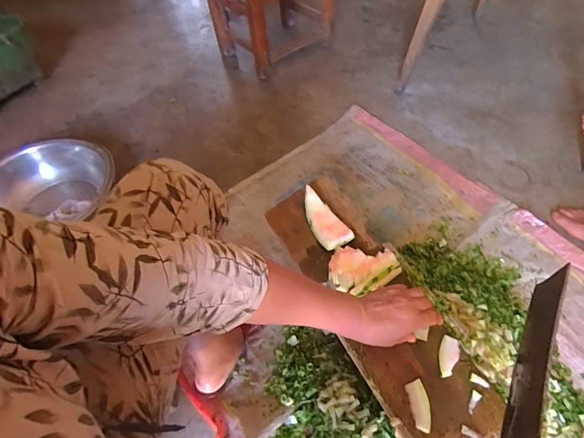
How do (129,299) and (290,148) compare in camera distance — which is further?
(290,148)

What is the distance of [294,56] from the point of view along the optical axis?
4.702ft

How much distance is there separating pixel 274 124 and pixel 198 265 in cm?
95.3

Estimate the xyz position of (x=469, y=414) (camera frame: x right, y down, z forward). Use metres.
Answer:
(0.248, 0.274, 0.491)

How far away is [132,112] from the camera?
1.33 m

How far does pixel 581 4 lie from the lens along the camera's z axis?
5.261 ft

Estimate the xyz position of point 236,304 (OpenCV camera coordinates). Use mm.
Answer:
(-55, 86, 373)

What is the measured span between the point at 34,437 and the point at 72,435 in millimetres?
23

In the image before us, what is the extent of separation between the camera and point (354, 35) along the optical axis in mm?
1711

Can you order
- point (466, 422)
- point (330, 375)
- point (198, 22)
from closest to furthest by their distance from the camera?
point (466, 422) < point (330, 375) < point (198, 22)

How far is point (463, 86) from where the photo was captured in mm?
1271

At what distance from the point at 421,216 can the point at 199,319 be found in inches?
28.71

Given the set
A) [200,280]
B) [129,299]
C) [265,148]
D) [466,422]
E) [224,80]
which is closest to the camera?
[129,299]

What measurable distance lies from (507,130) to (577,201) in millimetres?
310

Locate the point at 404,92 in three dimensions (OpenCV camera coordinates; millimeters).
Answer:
(397, -444, 1254)

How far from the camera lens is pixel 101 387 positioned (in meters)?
0.41

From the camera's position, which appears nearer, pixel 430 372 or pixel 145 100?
pixel 430 372

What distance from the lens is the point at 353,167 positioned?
1.07 m

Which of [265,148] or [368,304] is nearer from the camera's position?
[368,304]

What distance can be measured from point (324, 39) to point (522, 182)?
0.89 metres

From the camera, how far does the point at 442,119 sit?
1.18m

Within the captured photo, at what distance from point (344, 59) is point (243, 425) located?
126.5cm

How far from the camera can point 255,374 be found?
75.2cm
